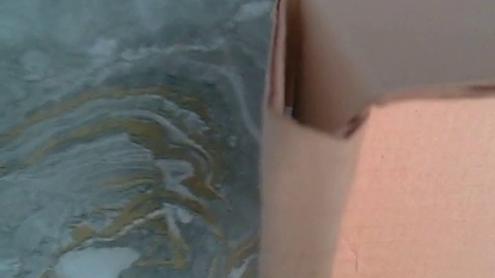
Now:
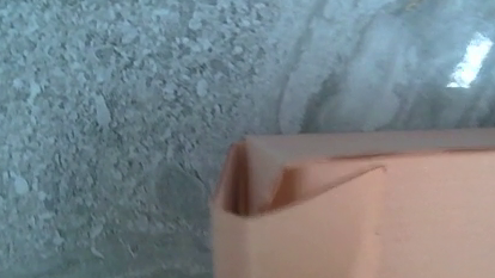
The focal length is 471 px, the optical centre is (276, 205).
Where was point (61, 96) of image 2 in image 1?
out of view
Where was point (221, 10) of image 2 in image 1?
out of view
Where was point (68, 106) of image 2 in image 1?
out of view
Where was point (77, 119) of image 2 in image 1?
out of view
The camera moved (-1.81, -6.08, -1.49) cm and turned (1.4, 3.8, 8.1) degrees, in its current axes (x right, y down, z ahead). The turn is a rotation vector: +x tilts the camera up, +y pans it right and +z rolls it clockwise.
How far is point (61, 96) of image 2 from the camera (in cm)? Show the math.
In image 1: out of view, so can't triangulate
Depth ≈ 9.2 cm
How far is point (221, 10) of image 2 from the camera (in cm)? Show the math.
In image 1: out of view, so can't triangulate
Depth ≈ 9.3 cm
